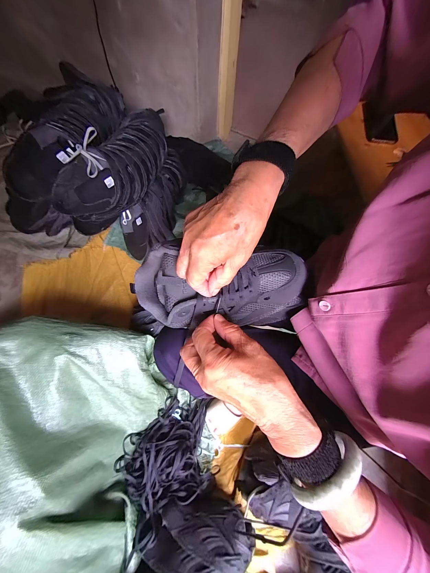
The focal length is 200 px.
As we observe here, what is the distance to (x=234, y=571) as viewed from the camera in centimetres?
43.0

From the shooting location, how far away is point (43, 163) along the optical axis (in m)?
0.612

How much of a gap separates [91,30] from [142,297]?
118.2cm

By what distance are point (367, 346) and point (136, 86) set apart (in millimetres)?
1307

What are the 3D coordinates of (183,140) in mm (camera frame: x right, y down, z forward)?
(-160, -752, 1034)

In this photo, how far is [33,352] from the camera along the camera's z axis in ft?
1.410

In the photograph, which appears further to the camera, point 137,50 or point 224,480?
point 137,50

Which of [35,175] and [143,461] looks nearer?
[143,461]

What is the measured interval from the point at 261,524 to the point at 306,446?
0.562 meters

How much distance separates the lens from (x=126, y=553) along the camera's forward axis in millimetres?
476

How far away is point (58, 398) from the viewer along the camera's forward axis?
439mm

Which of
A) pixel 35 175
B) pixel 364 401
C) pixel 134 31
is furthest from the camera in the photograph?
pixel 134 31

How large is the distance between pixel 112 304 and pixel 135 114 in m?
0.665

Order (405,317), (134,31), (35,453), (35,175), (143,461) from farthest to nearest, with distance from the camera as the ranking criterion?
(134,31)
(35,175)
(143,461)
(35,453)
(405,317)

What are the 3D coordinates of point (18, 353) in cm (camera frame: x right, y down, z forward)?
(-42.2, 14.3, 43.1)

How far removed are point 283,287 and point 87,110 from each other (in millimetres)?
828

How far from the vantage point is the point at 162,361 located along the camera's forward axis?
30.9cm

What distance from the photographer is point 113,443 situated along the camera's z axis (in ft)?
1.743

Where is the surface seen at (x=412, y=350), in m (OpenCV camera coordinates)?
(0.174, 0.056, 0.177)

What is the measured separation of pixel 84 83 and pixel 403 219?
3.078 feet

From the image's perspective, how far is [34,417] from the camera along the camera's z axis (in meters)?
0.423

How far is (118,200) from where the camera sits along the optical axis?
619 millimetres

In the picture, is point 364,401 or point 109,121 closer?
point 364,401
